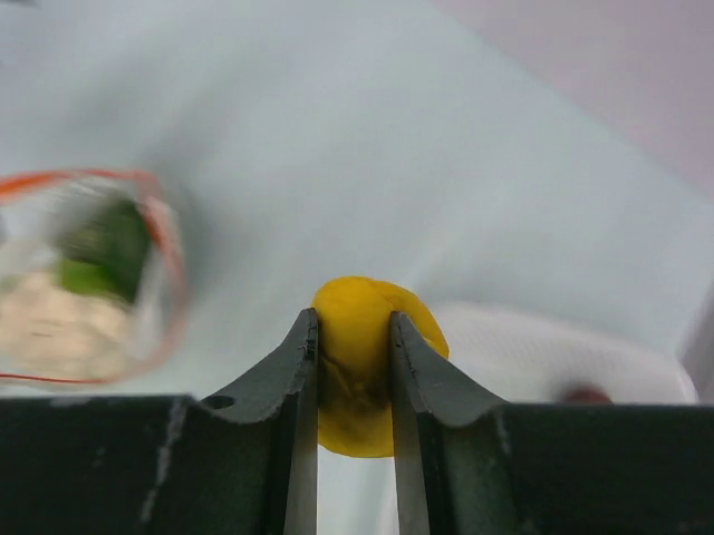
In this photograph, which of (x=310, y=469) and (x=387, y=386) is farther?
(x=387, y=386)

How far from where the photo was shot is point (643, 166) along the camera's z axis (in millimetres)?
550

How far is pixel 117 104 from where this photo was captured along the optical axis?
0.521 metres

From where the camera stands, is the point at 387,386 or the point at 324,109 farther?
the point at 324,109

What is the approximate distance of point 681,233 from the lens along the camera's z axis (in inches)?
20.99

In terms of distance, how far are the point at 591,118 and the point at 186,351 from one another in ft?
1.855

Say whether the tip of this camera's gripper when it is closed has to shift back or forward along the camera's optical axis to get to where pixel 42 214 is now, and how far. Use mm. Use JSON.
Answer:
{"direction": "forward", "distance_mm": 207}

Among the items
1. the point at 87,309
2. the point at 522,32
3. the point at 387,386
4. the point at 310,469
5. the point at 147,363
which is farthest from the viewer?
the point at 522,32

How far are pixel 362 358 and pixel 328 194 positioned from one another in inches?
16.00

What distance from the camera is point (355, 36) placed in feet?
1.858

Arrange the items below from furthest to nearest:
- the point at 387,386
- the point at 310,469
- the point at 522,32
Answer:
the point at 522,32
the point at 387,386
the point at 310,469

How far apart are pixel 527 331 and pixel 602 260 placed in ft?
0.625

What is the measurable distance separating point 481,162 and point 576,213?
0.430 feet

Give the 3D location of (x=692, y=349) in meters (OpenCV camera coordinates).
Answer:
(0.388, 0.100, 0.505)

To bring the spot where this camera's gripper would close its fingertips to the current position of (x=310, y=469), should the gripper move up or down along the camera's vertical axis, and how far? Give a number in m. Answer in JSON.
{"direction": "down", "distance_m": 0.031}

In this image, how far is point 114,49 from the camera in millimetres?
536

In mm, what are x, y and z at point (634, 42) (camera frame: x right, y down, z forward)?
(283, -229, 450)

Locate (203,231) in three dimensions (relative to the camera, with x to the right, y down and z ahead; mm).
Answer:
(-178, -38, 496)

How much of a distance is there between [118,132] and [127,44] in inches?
4.72

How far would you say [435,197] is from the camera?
52.4cm

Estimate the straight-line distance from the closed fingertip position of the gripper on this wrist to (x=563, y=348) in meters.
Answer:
0.347

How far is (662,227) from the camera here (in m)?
0.533

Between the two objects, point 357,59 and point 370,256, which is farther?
point 357,59

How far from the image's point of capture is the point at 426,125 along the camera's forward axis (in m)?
0.544

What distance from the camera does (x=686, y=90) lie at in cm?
45.6

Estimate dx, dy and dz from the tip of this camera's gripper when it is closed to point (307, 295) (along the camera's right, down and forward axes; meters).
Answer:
(-0.058, 0.017, 0.339)
